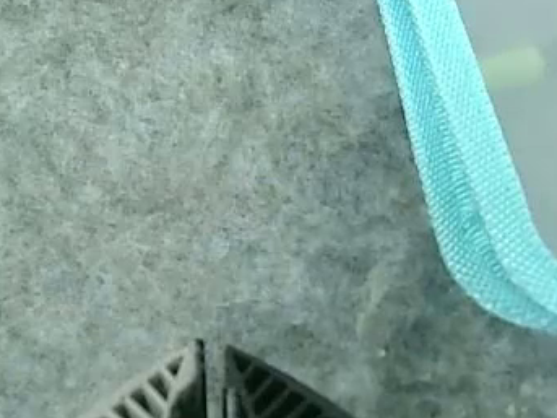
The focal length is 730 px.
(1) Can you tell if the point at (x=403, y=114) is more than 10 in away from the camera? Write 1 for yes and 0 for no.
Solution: 0
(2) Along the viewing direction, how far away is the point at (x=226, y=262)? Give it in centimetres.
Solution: 16.8 cm
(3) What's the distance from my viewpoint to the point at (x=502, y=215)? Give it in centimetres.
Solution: 14.9 cm
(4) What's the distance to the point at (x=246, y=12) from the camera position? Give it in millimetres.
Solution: 200 mm
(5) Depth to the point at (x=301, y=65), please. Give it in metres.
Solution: 0.194 m
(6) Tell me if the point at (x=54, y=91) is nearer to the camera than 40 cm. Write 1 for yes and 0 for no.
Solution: 1
